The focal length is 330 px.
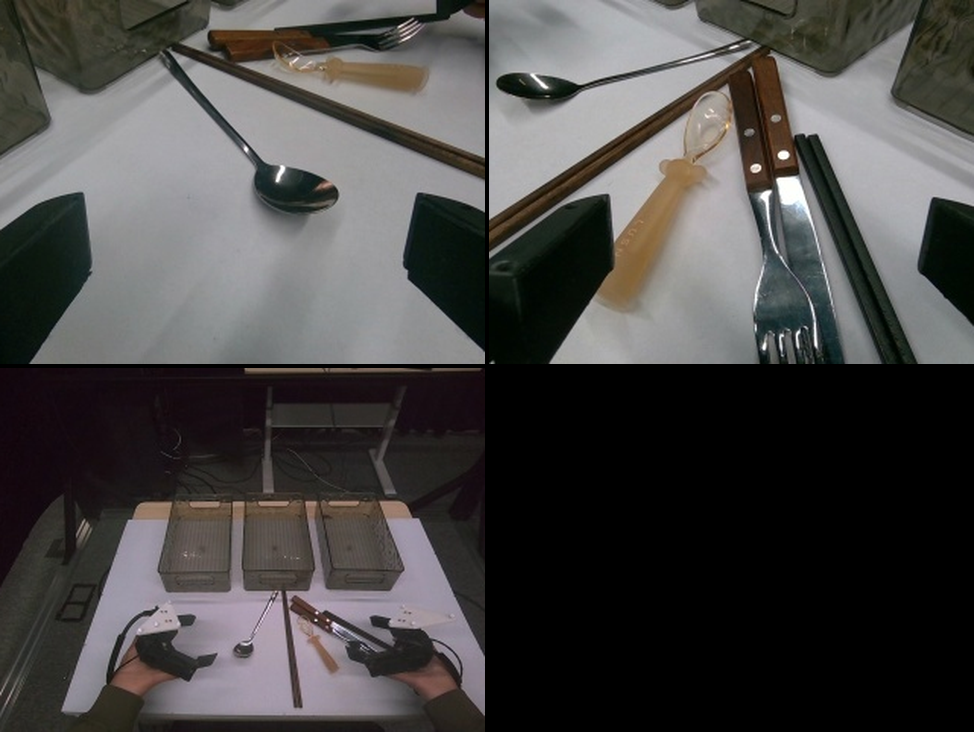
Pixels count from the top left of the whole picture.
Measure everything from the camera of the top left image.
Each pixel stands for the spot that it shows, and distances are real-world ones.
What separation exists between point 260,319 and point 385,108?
195 mm

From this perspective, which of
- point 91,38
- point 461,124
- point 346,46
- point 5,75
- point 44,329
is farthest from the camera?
point 346,46

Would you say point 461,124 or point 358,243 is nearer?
point 358,243

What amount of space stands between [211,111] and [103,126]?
0.07m

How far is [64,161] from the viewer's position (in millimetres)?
177

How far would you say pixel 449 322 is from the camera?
15.9cm

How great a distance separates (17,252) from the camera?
0.06 m

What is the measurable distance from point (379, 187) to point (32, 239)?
0.19m

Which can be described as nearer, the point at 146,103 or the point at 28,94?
the point at 28,94

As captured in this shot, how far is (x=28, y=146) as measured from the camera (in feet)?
0.59

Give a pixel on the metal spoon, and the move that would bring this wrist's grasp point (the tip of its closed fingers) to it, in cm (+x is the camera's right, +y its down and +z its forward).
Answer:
(293, 187), offset (2.6, -0.5, 6.4)

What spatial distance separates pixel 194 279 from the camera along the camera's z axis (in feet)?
0.49

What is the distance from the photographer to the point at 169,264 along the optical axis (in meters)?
0.15

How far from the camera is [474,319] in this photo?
0.234 feet

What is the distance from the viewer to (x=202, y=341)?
133mm

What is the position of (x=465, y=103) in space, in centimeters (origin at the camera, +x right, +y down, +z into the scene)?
(18.4, -6.5, 28.5)

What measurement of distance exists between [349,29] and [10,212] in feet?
1.10

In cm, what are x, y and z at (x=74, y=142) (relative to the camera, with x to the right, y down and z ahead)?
(-9.9, -2.3, 18.7)
